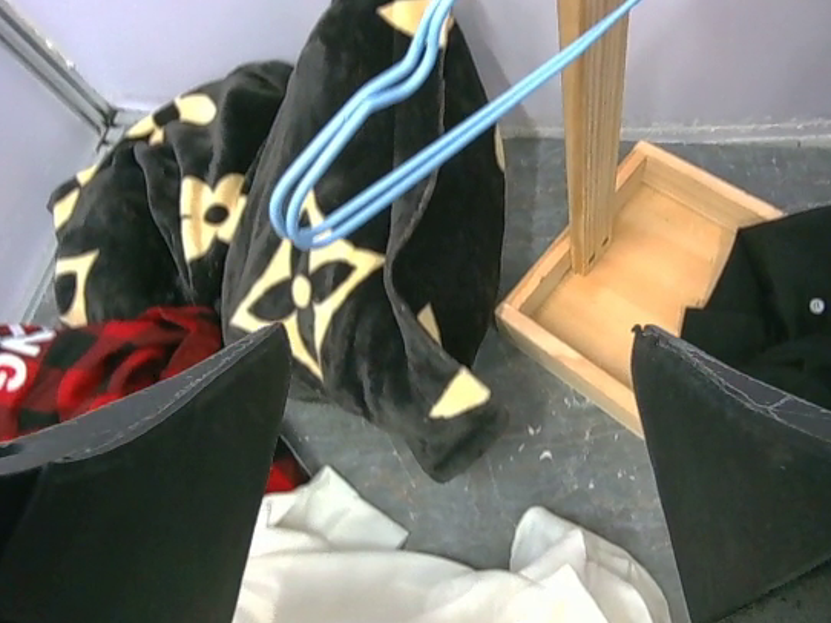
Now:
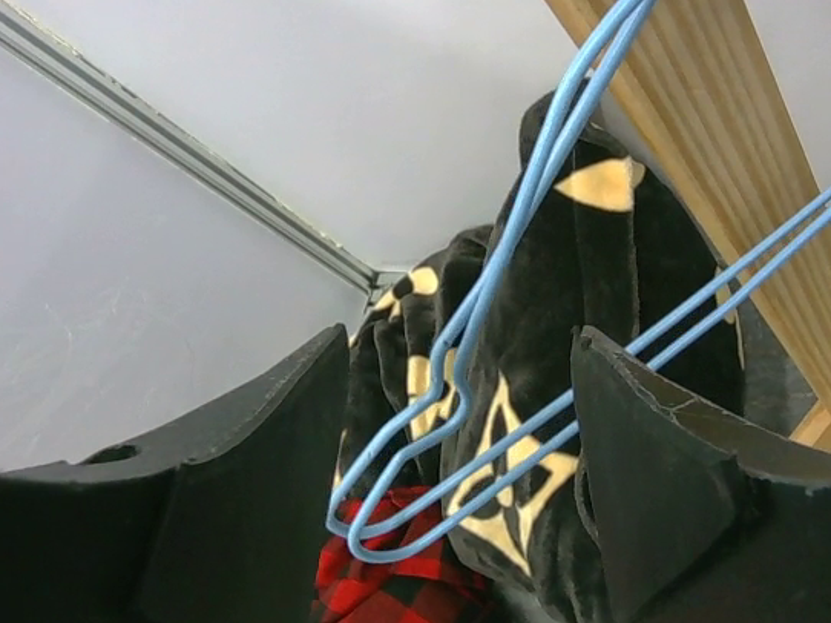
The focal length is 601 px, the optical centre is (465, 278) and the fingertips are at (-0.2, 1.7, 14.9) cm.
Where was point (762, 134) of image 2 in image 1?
out of view
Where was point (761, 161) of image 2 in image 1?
out of view
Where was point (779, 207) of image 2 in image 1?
[610, 3]
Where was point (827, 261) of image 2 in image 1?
[615, 76]
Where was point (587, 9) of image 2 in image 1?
out of view
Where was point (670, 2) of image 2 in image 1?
out of view
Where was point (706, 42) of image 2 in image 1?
out of view
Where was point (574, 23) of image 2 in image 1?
out of view
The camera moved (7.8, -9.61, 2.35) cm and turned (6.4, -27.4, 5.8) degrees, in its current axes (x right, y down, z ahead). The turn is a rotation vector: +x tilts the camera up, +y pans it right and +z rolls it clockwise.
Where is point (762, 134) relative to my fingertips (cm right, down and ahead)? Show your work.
In image 1: out of view, so can't triangulate
Depth ≈ 21.3 cm
Right of the camera = (x - centre x) · depth / focal length = (762 - 465) · 21.3 / 601 = 10.5 cm
Down from the camera = (y - centre y) · depth / focal length = (134 - 278) · 21.3 / 601 = -5.1 cm
Offset = (right, down, depth) - fingertips = (10.5, -5.1, 21.3) - (-0.2, 1.7, 14.9) = (10.7, -6.8, 6.4) cm
If I closed now, would that point be between the fingertips? no
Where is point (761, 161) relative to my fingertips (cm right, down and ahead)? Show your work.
In image 1: out of view, so can't triangulate
Depth ≈ 22.0 cm
Right of the camera = (x - centre x) · depth / focal length = (761 - 465) · 22.0 / 601 = 10.8 cm
Down from the camera = (y - centre y) · depth / focal length = (161 - 278) · 22.0 / 601 = -4.3 cm
Offset = (right, down, depth) - fingertips = (10.8, -4.3, 22.0) - (-0.2, 1.7, 14.9) = (11.0, -6.0, 7.1) cm
If I closed now, would that point be between the fingertips? no
